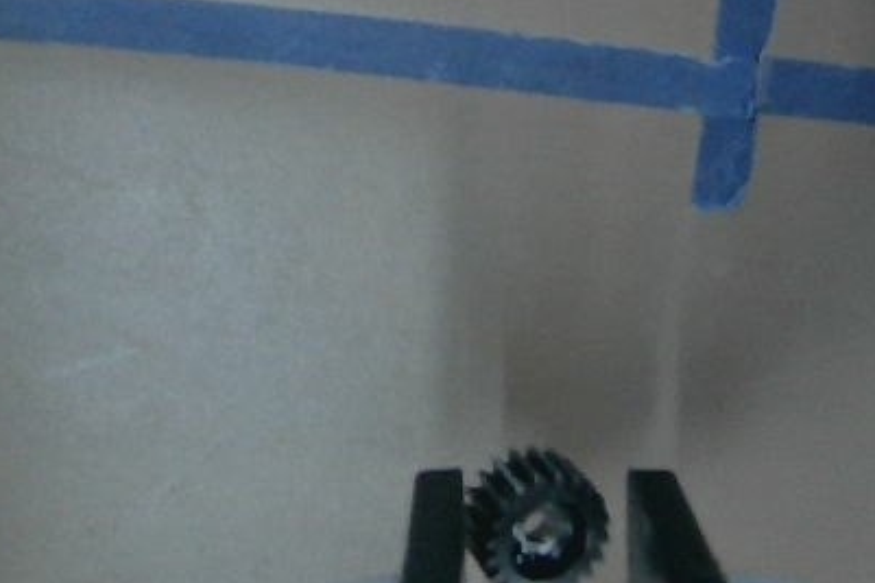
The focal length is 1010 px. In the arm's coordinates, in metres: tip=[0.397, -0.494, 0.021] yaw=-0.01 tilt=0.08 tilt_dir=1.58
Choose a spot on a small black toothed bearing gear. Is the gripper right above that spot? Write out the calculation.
Small black toothed bearing gear: at (535, 529)
Spot straight below the gripper: (541, 517)
Error right in the picture ≈ -0.001 m
Error up in the picture ≈ -0.002 m
Picture right, in the arm's axes = (cos(yaw), sin(yaw)) = (cos(-0.01), sin(-0.01)) = (1.000, -0.010)
Picture up, in the arm's axes = (-sin(yaw), cos(yaw)) = (0.010, 1.000)
Move = error right × picture right + error up × picture up = -0.001 × (1.000, -0.010) + (-0.002) × (0.010, 1.000) = (-0.001, -0.002) m
Goal = tip + move = (0.397, -0.494) + (-0.001, -0.002) = (0.396, -0.496) m
Distance to move = √((-0.001)² + (-0.002)²) = 0.002 m
Lined up (within 0.02 m)? 0.002 < 0.02, so yes
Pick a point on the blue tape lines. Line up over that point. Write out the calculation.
Blue tape lines: at (738, 81)
Spot straight below the gripper: (541, 517)
Error right in the picture ≈ 0.037 m
Error up in the picture ≈ 0.071 m
Picture right, in the arm's axes = (cos(yaw), sin(yaw)) = (cos(-0.01), sin(-0.01)) = (1.000, -0.010)
Picture up, in the arm's axes = (-sin(yaw), cos(yaw)) = (0.010, 1.000)
Move = error right × picture right + error up × picture up = 0.037 × (1.000, -0.010) + 0.071 × (0.010, 1.000) = (0.038, 0.071) m
Goal = tip + move = (0.397, -0.494) + (0.038, 0.071) = (0.435, -0.423) m
Distance to move = √(0.038² + 0.071²) = 0.081 m
Lined up to begin with (within 0.02 m)? 0.081 ≥ 0.02, so no
